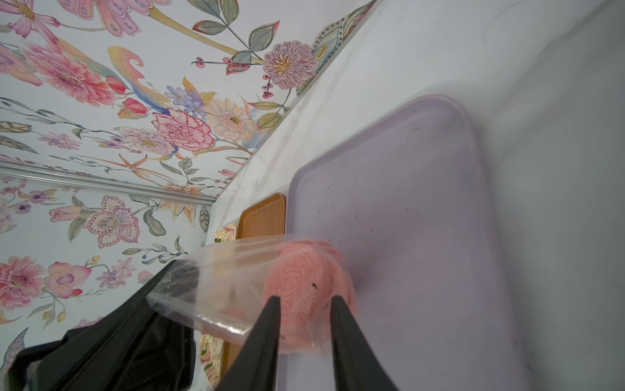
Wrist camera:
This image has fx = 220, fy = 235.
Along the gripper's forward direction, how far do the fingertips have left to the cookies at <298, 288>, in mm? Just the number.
10
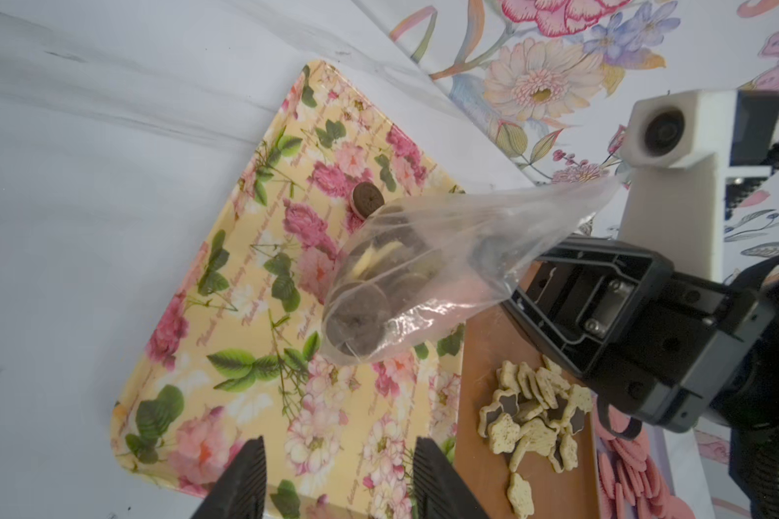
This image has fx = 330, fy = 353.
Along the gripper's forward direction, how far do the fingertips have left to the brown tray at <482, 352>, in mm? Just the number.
184
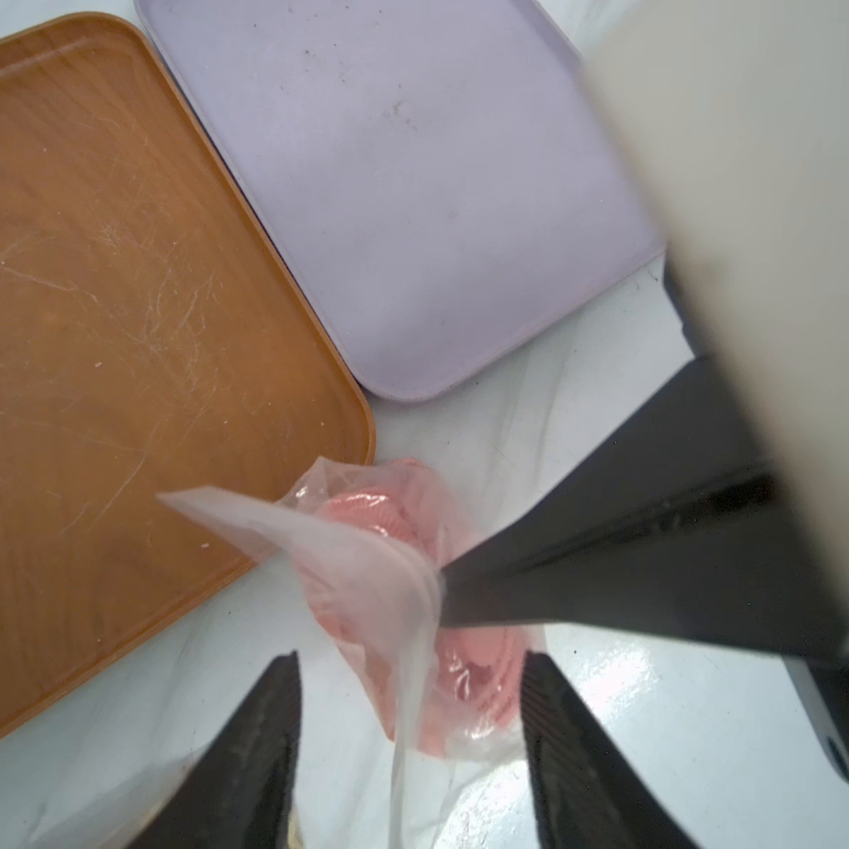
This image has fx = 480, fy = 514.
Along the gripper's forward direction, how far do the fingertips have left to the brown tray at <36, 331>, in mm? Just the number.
164
